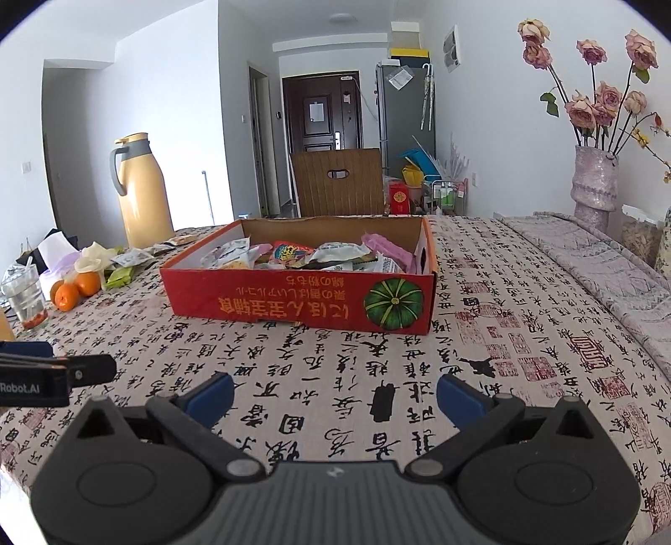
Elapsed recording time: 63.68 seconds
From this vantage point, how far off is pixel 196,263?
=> 41.8 centimetres.
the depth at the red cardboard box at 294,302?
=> 32.2 centimetres.
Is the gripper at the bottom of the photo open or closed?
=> The gripper is open.
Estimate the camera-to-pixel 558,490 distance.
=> 4.0 centimetres.
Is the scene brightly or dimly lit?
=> The scene is brightly lit.
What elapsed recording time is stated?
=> The stated elapsed recording time is 63.68 seconds.
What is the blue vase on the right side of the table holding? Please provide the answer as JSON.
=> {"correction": "The vase is not blue; it is a pale pinkish-lilac colour.", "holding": "pink and cream flowers"}
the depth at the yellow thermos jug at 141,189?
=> 63.4 centimetres.
